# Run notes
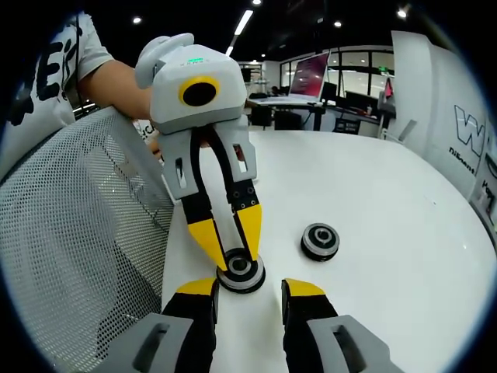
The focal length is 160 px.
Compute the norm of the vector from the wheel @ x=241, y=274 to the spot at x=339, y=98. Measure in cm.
They're about 295.3 cm apart.
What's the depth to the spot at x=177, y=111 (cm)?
9.7 cm.
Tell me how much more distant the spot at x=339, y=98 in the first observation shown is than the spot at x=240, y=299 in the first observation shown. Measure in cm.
By about 191.4 cm.
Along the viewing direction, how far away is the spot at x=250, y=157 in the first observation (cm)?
Roughly 13.8 cm from the viewpoint.
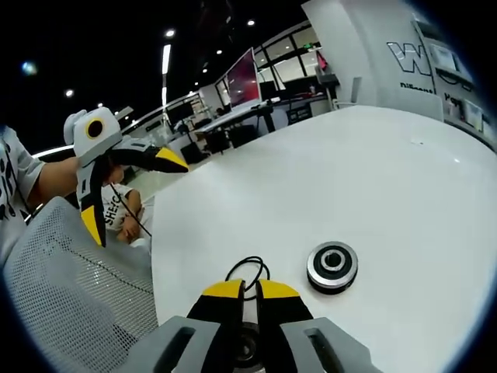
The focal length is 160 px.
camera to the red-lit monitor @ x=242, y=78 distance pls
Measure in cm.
I'd estimate 56.2 cm.
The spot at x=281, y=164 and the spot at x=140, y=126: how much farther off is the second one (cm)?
Around 343.0 cm, I think.
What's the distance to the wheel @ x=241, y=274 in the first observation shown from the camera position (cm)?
Roughly 12.8 cm from the viewpoint.
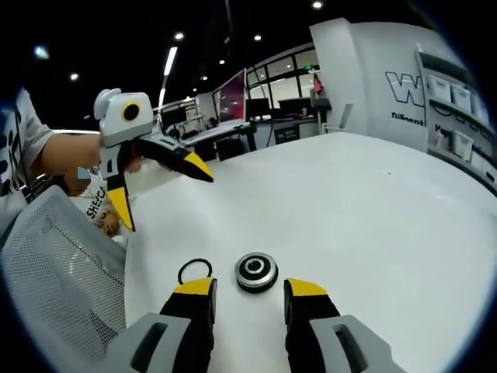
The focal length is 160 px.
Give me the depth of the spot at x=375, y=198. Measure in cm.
I'd estimate 24.1 cm.
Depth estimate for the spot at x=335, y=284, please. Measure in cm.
13.3 cm, roughly.
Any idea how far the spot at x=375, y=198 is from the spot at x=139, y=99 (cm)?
Roughly 40.6 cm.
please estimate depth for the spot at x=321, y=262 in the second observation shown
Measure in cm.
Its depth is about 10.9 cm.
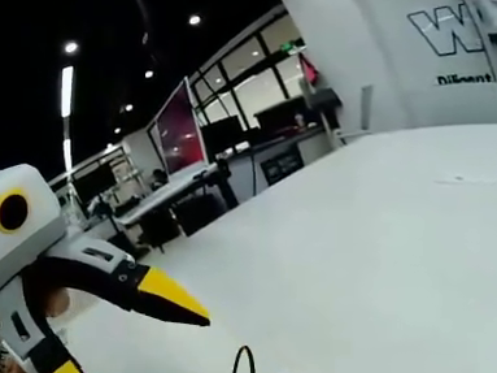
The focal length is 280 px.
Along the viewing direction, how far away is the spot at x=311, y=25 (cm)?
Approximately 230.6 cm.
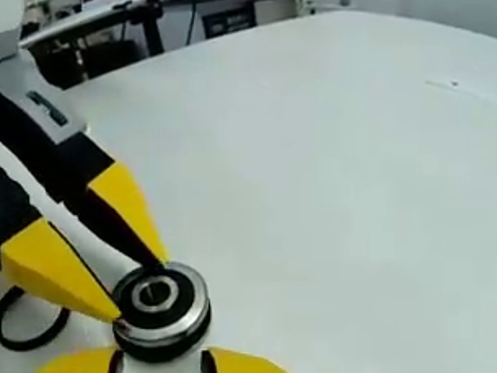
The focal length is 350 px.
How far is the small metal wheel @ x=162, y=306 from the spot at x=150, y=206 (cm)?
Around 9.8 cm.
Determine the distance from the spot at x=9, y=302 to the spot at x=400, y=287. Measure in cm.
approx 19.7 cm
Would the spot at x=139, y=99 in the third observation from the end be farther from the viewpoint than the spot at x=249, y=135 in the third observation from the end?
no
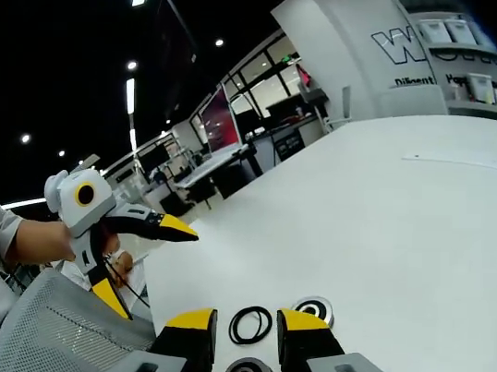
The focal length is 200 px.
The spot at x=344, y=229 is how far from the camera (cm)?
Its depth is about 24.4 cm.
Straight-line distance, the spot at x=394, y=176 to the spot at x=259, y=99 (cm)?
They're about 420.0 cm apart.
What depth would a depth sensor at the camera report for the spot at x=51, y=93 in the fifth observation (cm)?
Maybe 13.8 cm.
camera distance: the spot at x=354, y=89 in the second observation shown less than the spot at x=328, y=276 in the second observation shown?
no
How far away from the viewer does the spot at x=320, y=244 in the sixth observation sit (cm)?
Roughly 24.1 cm from the viewpoint.
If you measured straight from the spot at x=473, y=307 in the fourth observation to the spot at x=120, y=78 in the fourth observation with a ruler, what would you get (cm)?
About 415.9 cm.
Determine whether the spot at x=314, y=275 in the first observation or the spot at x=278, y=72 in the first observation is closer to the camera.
The spot at x=314, y=275 in the first observation, by the look of it.
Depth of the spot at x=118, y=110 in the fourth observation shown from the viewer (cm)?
It's about 421.7 cm away.
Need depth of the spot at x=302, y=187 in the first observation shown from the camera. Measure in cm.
I'd estimate 26.2 cm.
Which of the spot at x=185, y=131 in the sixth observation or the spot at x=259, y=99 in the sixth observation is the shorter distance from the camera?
It looks like the spot at x=259, y=99 in the sixth observation is nearer.
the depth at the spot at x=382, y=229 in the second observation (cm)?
I'd say 12.7 cm.
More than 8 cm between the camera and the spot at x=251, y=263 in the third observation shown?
yes
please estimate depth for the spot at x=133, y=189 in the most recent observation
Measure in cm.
Around 414.8 cm.
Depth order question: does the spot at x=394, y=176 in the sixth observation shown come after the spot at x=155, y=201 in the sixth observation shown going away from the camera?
no
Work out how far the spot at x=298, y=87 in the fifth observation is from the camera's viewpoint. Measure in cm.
Close to 37.0 cm.
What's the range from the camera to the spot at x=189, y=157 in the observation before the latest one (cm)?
It's about 25.8 cm away.
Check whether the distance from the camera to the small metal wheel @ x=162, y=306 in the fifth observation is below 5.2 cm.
no
